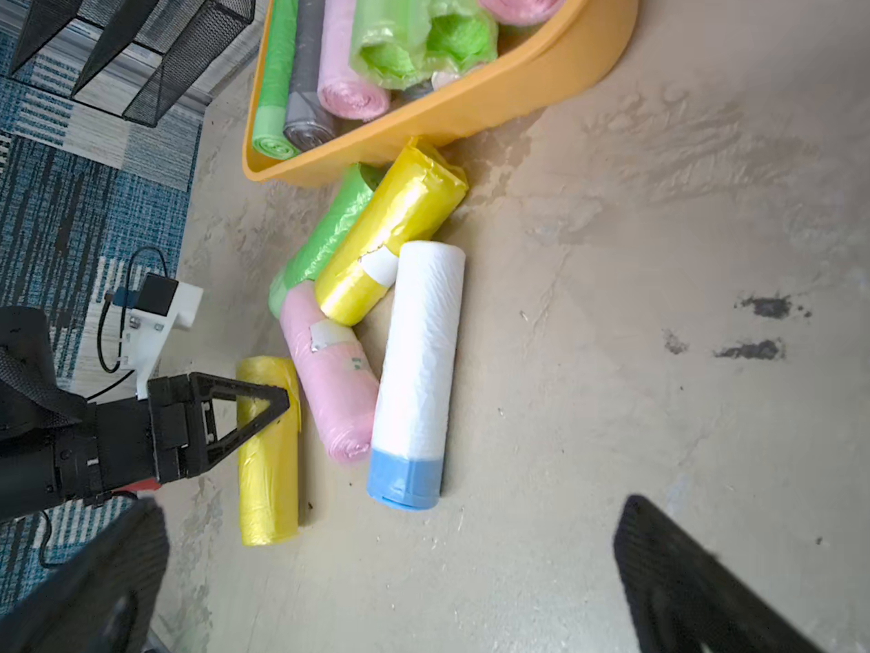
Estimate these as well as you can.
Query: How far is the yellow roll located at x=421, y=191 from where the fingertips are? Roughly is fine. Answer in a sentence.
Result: Measured from the fingertips, the yellow roll located at x=421, y=191 is 23 cm away.
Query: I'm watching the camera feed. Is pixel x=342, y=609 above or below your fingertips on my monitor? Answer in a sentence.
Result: Pixel x=342, y=609 appears below the fingertips in the image.
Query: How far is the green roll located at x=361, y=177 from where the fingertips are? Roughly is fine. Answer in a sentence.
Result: Measured from the fingertips, the green roll located at x=361, y=177 is 29 cm away.
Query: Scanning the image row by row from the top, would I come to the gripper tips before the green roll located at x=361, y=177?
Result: No.
